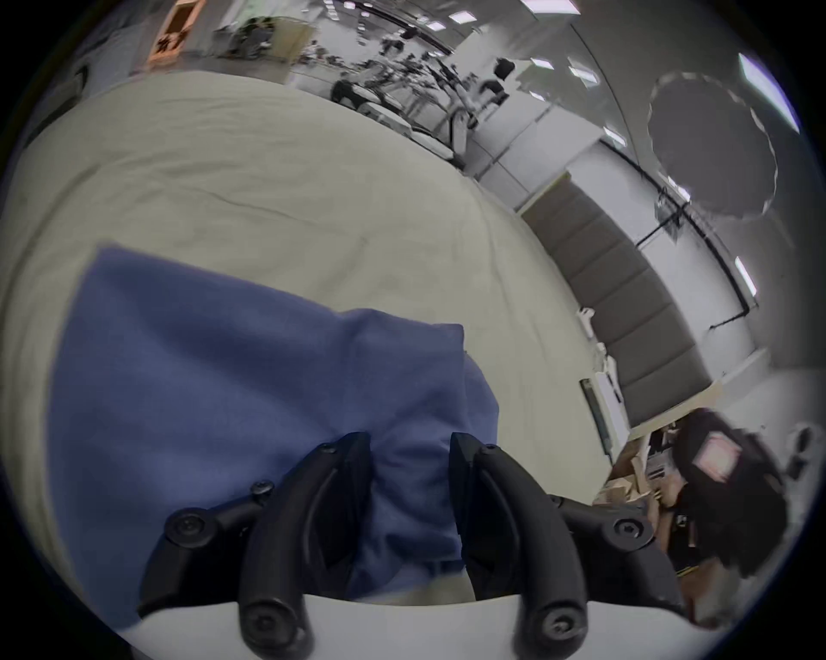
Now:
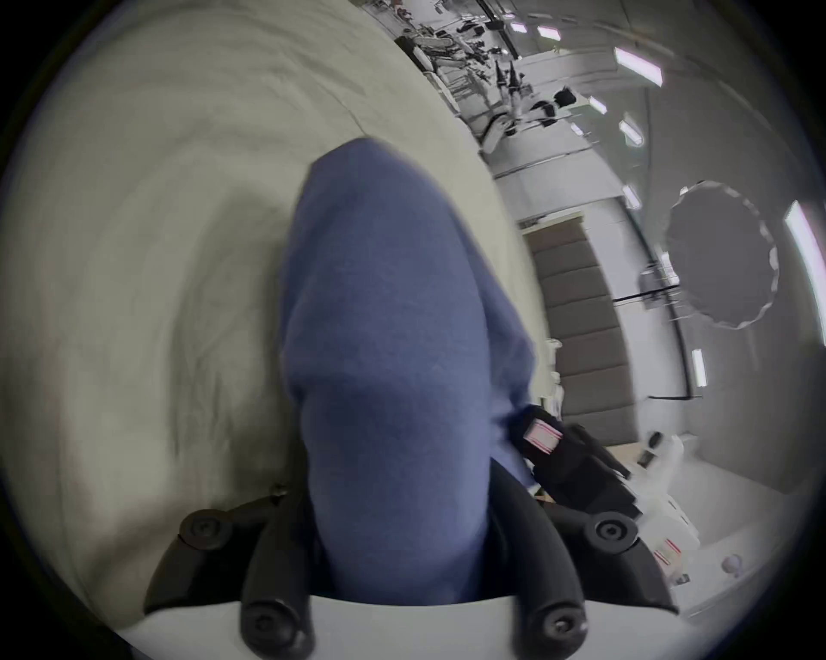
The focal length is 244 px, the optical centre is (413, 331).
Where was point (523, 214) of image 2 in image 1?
[519, 197]
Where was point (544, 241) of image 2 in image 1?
[541, 213]
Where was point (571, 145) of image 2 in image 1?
[535, 111]
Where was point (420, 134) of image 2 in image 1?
[316, 167]
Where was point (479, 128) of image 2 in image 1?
[446, 134]
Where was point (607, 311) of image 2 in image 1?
[630, 256]
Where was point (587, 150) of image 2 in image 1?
[552, 109]
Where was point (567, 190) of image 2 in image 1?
[550, 156]
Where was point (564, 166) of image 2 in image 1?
[537, 134]
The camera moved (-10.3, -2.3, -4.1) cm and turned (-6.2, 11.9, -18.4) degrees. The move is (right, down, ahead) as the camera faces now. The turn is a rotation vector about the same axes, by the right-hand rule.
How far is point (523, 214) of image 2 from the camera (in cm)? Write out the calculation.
In image 1: (519, 197)
Lens distortion: too large to triangulate
Estimated depth ≈ 250.8 cm
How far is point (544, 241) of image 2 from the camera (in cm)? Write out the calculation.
In image 1: (541, 213)
Lens distortion: too large to triangulate
Estimated depth ≈ 112.5 cm
